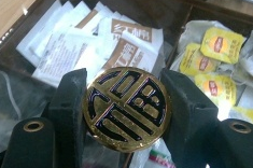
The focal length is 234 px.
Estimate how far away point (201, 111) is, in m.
0.075
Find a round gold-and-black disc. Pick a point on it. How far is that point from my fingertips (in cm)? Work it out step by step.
Where the fingertips would meet: pixel (122, 94), depth ≈ 11.2 cm
Round gold-and-black disc: pixel (126, 109), depth ≈ 9.1 cm
Forward = object depth − fingertip depth = 9.1 − 11.2 = -2.1 cm
Right of the fingertips ≈ 0.0 cm
Down from the fingertips ≈ 0.5 cm
Straight-line distance = √(forward² + right² + down²) = √((-2.1)² + 0.0² + 0.5²) = 2.2 cm
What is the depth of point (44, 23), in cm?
21.9
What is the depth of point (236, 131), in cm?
6.9
